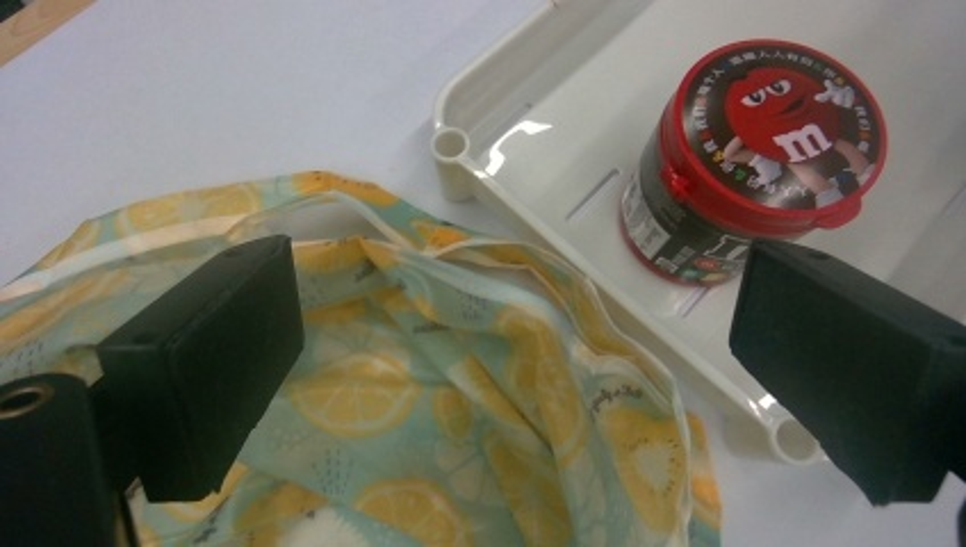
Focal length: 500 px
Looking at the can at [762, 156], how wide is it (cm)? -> My estimate is 6.4 centimeters.
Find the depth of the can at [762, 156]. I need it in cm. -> Looks like 14.7 centimeters.
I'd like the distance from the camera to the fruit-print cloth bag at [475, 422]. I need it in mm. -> 185 millimeters, roughly.
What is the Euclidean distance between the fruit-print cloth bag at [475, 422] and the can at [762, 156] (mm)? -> Roughly 131 millimeters in a straight line.
